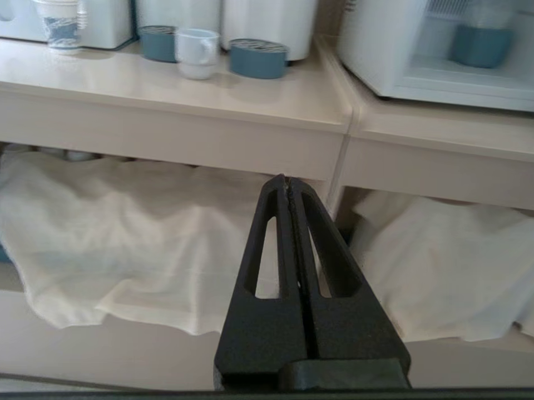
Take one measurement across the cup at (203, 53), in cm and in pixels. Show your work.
Physical size ≈ 7.4 cm
Endpoints: (176, 53), (219, 54)
Size in the image = √((219 - 176)² + (54 - 53)²) = 43 px
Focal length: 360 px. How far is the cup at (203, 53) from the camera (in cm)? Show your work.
Depth = focal length × physical size / size in the image = 360 × 7.4 / 43 = 62.0 cm
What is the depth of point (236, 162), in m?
0.600
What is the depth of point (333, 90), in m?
0.642
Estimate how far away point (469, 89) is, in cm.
67.1
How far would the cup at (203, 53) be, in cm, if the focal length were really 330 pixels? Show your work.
Depth = focal length × physical size / size in the image = 330 × 7.4 / 43 = 56.8 cm
